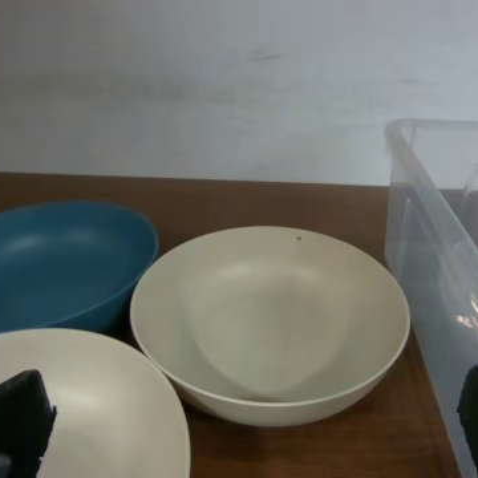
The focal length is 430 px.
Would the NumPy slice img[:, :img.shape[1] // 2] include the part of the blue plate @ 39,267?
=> Yes.
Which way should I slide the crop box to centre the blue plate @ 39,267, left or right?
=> Left.
